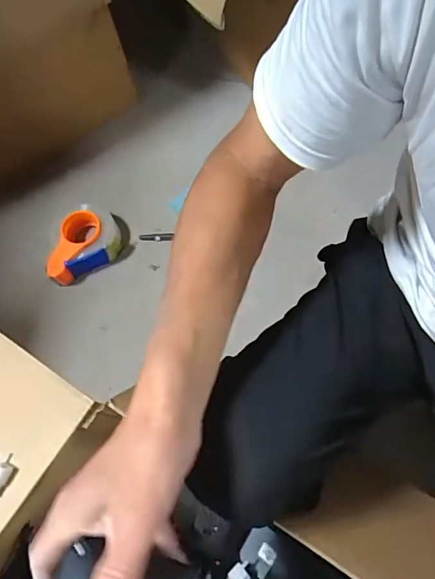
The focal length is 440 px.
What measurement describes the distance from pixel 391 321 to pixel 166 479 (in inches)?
11.18

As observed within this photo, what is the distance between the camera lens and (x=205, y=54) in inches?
40.37

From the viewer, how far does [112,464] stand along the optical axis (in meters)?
0.28

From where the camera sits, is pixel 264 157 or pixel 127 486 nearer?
pixel 127 486

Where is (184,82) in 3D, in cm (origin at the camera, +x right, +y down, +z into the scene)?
(-8.3, -53.0, 111.9)

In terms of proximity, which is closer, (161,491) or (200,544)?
(161,491)

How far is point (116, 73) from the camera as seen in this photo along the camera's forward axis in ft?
4.25

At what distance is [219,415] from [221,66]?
3.192ft

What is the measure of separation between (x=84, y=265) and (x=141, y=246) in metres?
0.12

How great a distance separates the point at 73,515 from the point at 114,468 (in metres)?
0.04

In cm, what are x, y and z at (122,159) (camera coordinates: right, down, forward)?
(-23.0, -31.9, 107.8)

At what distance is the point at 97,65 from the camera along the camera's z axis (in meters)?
1.24

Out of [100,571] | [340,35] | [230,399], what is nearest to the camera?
[340,35]

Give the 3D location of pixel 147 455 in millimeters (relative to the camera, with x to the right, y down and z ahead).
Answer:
(-43, 103, 277)

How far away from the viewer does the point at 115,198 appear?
3.716 feet

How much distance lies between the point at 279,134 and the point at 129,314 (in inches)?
25.54

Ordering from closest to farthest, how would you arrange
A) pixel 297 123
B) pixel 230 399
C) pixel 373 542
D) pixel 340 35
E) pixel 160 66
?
pixel 340 35, pixel 297 123, pixel 230 399, pixel 373 542, pixel 160 66

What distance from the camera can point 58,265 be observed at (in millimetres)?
883

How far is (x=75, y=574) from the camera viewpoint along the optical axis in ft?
0.94

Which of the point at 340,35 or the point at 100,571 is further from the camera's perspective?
the point at 100,571

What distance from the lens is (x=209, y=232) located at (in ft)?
1.16

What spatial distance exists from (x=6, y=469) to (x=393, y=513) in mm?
414

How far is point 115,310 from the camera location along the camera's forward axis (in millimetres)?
909
